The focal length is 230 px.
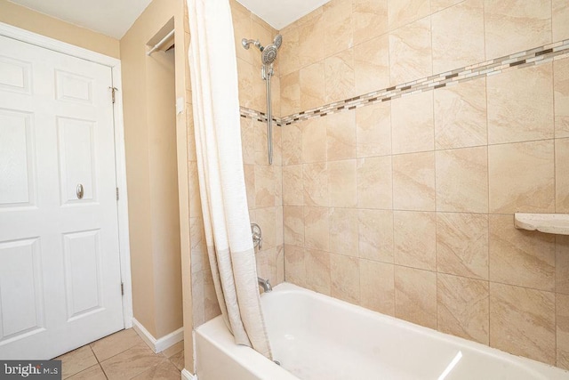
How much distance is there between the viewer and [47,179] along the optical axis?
1.48 meters

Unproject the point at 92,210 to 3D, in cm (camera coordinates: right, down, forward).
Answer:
(-141, 15, 166)

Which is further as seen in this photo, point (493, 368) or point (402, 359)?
point (402, 359)

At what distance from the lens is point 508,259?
3.13 feet

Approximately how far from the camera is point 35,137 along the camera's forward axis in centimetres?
143

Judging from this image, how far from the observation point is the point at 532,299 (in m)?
0.92

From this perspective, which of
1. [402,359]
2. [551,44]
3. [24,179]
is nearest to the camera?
[551,44]

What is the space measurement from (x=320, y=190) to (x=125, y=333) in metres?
1.86

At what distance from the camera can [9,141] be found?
1354mm

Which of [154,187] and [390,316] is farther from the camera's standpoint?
[154,187]

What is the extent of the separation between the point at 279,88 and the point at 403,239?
4.34 feet

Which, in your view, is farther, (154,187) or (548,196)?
(154,187)

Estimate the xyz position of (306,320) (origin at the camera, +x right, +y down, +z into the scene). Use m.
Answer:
(0.15, 0.87, 1.52)

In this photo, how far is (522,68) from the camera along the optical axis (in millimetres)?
908

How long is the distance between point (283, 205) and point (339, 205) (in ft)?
1.49

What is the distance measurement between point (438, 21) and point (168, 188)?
1.85 meters

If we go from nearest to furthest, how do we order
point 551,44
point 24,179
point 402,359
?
1. point 551,44
2. point 402,359
3. point 24,179

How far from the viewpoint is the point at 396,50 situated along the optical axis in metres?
1.19

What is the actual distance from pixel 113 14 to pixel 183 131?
107cm

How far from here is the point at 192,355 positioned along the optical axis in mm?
1232

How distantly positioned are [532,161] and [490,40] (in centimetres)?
54

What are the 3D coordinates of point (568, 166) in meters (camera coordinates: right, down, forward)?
(1.05, -0.09, 0.84)

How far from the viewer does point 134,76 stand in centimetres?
164
